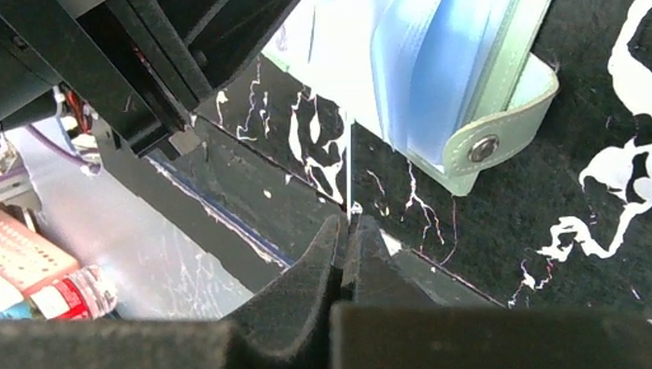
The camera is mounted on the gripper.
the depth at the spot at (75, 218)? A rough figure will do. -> 701 mm
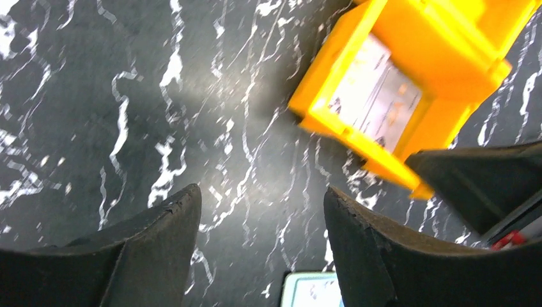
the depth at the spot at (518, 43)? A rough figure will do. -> 330 mm
